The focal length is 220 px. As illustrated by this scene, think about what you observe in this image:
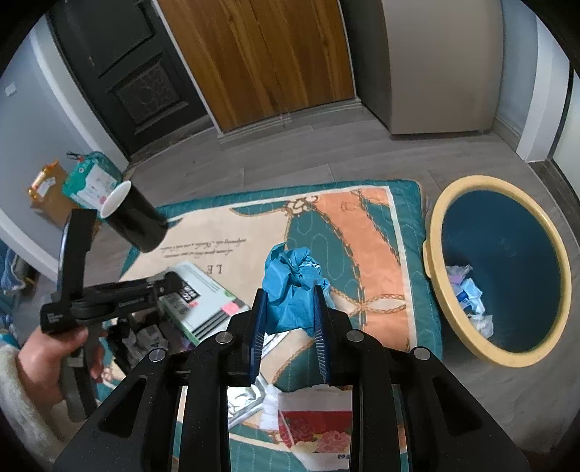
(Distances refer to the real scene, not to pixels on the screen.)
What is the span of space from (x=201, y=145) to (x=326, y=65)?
2.431 feet

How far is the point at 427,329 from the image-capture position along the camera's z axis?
181 mm

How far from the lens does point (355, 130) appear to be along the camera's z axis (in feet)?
2.538

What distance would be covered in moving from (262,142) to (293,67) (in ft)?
1.141

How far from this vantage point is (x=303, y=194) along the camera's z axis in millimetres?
321

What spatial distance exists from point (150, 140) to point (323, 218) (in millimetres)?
1599

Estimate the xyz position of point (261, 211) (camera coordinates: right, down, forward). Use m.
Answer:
(-0.042, -0.043, 0.328)

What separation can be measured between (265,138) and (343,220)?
0.755m

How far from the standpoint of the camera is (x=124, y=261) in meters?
0.729

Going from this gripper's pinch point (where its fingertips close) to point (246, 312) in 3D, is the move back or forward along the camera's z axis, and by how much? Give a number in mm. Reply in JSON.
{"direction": "back", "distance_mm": 32}

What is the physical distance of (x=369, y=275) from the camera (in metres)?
0.234

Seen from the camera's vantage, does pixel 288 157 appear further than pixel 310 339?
Yes

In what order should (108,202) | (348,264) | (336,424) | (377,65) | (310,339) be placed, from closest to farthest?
(336,424)
(310,339)
(348,264)
(108,202)
(377,65)

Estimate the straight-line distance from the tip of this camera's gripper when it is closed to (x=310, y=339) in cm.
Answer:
11.1

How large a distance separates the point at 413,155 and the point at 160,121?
151.1 centimetres

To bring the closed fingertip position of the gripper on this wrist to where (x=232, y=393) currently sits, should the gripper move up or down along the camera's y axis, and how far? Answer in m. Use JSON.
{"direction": "down", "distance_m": 0.123}

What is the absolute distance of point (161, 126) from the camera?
1210 mm

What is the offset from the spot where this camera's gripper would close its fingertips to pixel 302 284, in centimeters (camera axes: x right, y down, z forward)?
(0.6, -1.0, 0.2)

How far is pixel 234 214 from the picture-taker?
33.9 centimetres

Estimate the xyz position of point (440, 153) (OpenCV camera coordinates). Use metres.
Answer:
(0.532, -0.305, 0.615)

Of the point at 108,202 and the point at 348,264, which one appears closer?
the point at 348,264

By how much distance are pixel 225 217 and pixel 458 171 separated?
2.360 feet

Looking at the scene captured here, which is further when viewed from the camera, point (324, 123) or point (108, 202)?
point (324, 123)

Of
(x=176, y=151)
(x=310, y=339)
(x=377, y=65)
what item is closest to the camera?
(x=310, y=339)

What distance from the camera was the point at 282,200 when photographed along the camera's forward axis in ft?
1.074

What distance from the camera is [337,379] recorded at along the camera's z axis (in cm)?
6.5

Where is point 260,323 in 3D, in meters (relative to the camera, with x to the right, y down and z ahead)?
(-0.013, 0.037, 0.094)
